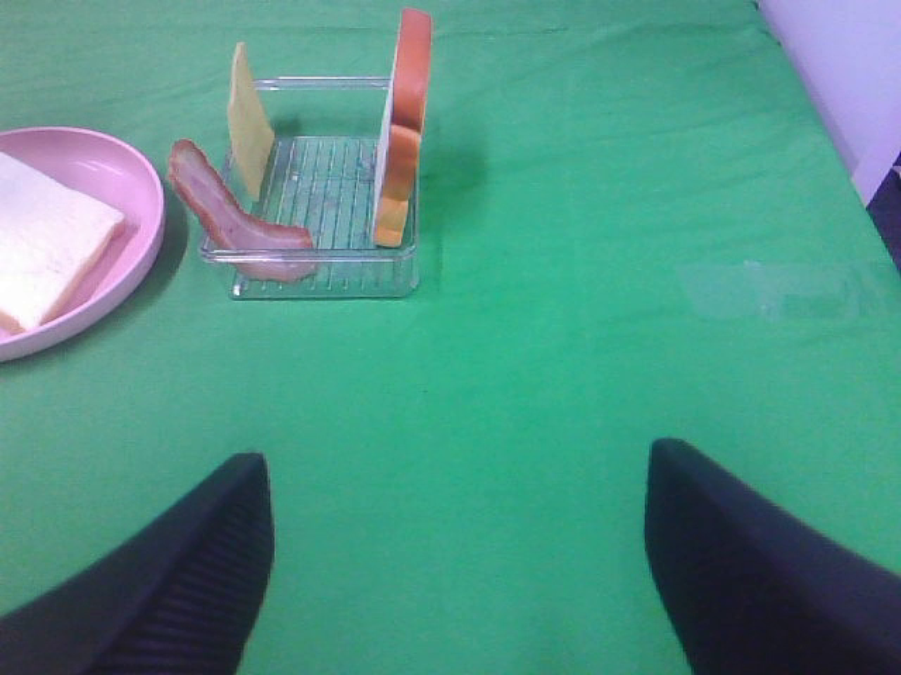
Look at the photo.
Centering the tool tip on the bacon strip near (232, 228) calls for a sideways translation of 0.131 meters left.
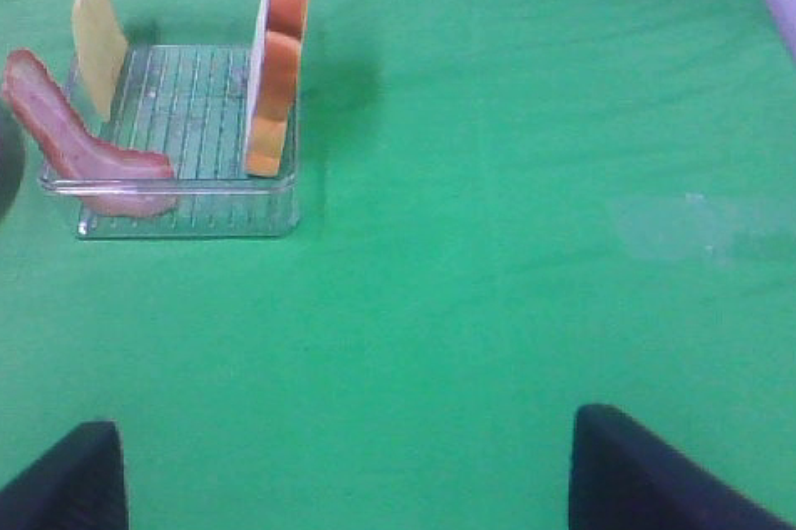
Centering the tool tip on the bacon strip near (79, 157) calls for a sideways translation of 0.131 meters left.
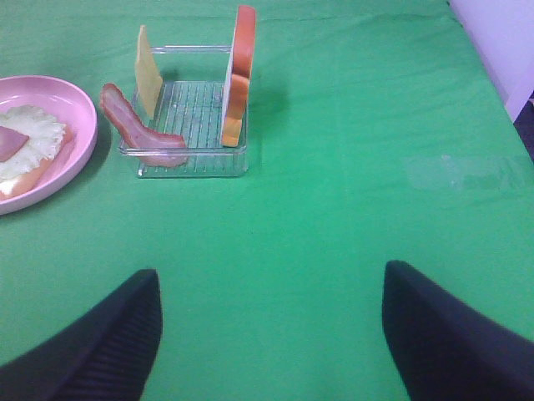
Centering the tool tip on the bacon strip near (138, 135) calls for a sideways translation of 0.131 meters left.
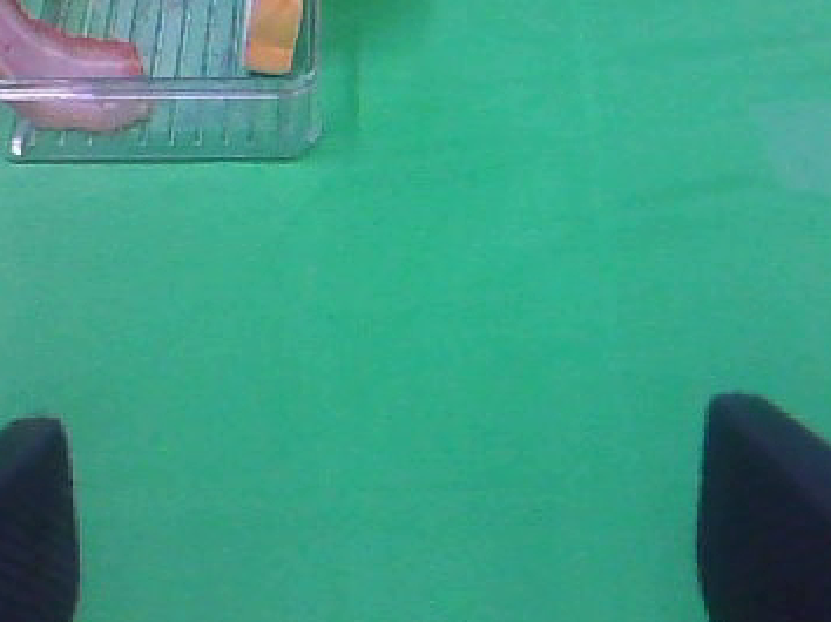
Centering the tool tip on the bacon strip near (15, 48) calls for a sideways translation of 0.129 meters left.
